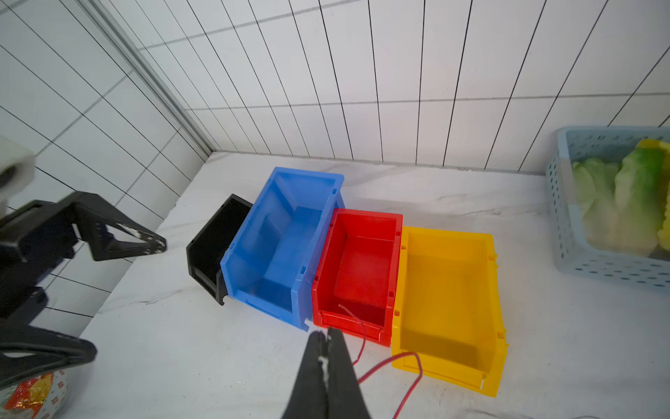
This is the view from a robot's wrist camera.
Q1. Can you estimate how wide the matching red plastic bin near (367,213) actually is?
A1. 0.122 m

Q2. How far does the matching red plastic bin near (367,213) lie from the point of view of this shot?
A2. 0.399 m

